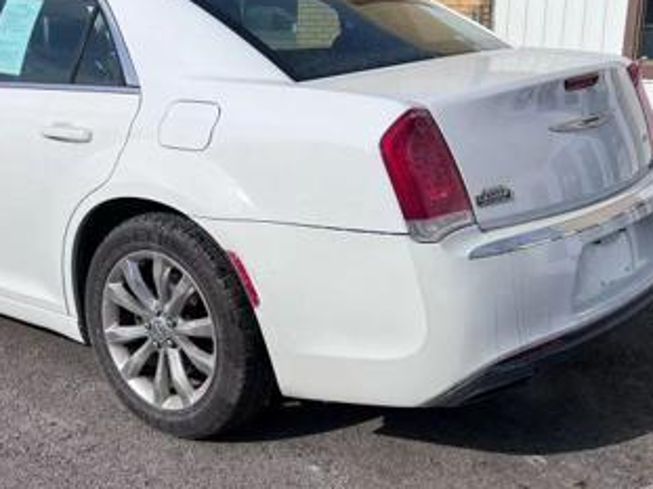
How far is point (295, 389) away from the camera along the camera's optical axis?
3191 mm

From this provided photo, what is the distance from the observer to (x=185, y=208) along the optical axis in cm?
320

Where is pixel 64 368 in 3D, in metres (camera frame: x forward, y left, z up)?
(4.10, 1.07, -0.51)

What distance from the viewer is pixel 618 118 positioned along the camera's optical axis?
360 centimetres

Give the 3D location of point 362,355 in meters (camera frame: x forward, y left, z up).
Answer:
(3.02, -0.10, -0.32)

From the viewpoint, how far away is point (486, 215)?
117 inches

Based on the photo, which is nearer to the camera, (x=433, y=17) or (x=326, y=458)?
(x=326, y=458)

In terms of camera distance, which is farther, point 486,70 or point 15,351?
point 15,351

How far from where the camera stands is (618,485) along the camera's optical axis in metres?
3.28

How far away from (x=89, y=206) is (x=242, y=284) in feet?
2.26

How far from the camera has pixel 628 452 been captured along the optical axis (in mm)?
3502

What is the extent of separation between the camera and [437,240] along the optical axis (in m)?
2.86

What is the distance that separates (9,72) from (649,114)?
94.0 inches

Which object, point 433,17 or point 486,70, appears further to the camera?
point 433,17

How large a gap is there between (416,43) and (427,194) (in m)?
1.13

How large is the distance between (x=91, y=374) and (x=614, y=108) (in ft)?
7.16

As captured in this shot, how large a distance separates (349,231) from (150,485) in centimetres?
103

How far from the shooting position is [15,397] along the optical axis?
379 cm

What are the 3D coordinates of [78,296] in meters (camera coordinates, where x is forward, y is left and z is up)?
(3.69, 0.91, -0.19)

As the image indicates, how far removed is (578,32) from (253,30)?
7.08 metres

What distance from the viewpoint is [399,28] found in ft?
12.9
